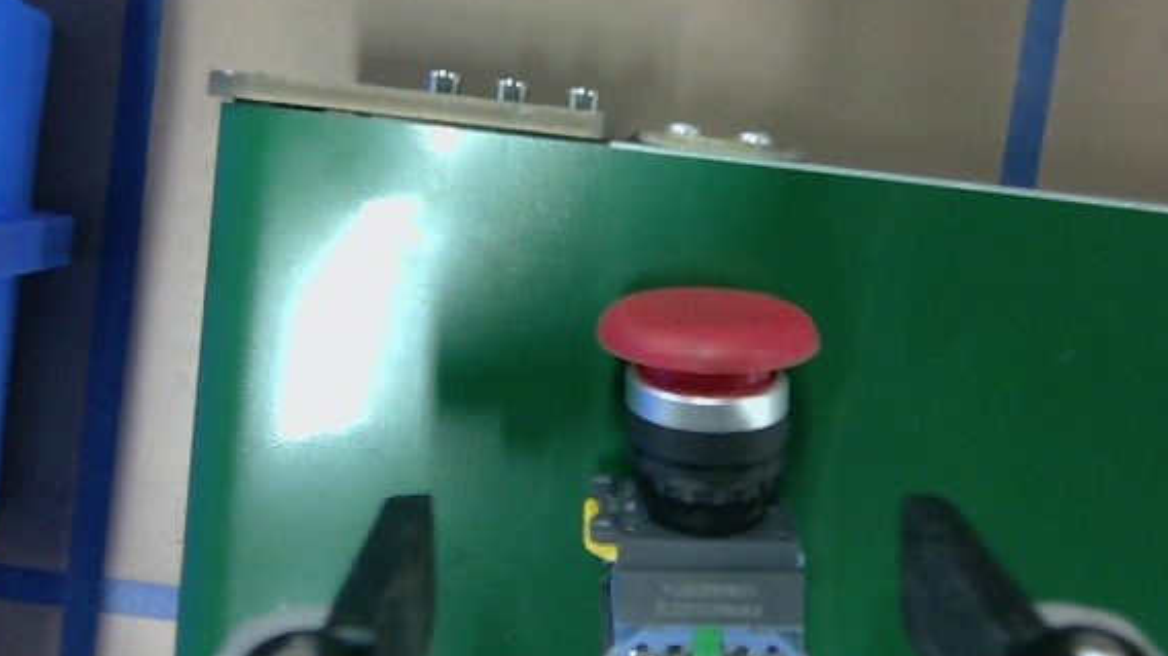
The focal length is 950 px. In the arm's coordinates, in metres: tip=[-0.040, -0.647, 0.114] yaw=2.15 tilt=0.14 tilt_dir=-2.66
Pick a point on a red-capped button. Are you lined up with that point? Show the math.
Red-capped button: at (683, 330)
Going straight down, the gripper lands at: (669, 495)
Gap right in the picture ≈ 0.004 m
Gap up in the picture ≈ 0.031 m
Picture right, in the arm's axes = (cos(yaw), sin(yaw)) = (cos(2.15), sin(2.15)) = (-0.547, 0.837)
Picture up, in the arm's axes = (-sin(yaw), cos(yaw)) = (-0.837, -0.547)
Move = gap right × picture right + gap up × picture up = 0.004 × (-0.547, 0.837) + 0.031 × (-0.837, -0.547) = (-0.028, -0.014) m
New position = tip + move = (-0.040, -0.647) + (-0.028, -0.014) = (-0.068, -0.661) m
Length of the move = √((-0.028)² + (-0.014)²) = 0.031 m
Lined up (within 0.02 m)? 0.031 ≥ 0.02, so no
